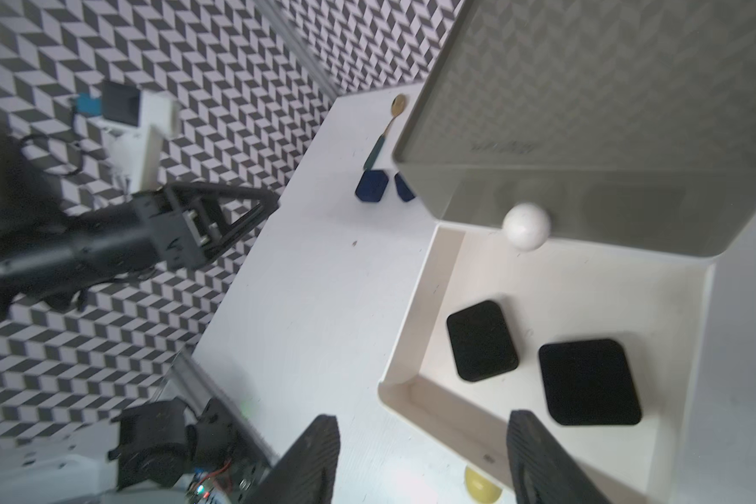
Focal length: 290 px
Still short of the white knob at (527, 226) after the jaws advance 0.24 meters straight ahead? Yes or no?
No.
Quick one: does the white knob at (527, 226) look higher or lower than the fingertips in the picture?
Higher.
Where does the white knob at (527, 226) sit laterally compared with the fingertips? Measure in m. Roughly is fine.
right by 0.07
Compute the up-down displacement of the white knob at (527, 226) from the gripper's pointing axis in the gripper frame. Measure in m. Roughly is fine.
up by 0.03
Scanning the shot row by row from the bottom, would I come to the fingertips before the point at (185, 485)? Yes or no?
No.
